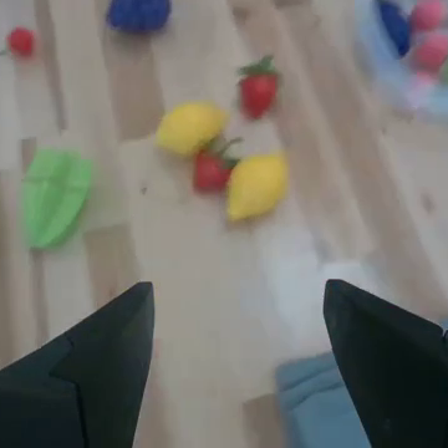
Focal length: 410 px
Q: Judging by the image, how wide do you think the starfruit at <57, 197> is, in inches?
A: 1.9
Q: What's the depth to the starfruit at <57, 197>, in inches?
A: 11.9
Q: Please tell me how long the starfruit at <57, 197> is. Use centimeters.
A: 7.4
